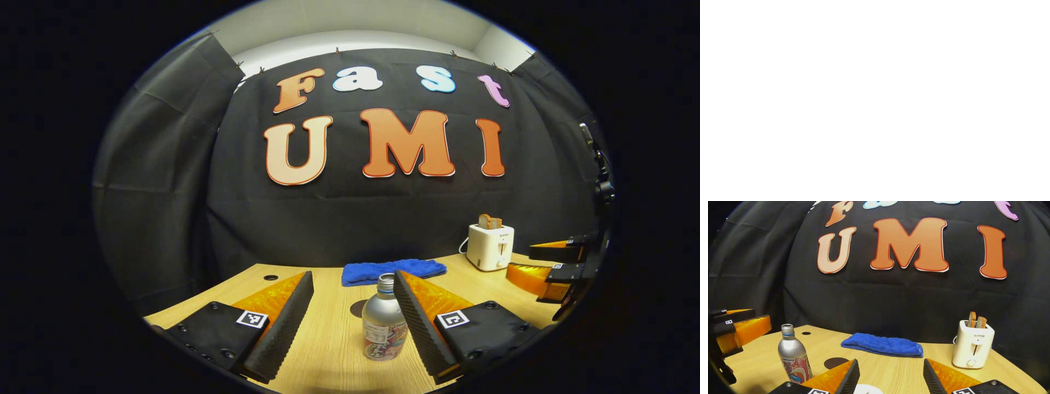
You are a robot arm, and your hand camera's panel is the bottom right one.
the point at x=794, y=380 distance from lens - 17.5 centimeters
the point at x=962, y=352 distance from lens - 31.5 centimeters
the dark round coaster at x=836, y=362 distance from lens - 37.6 centimeters
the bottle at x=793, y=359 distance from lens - 17.8 centimeters
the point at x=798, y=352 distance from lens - 19.2 centimeters
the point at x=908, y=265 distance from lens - 53.3 centimeters
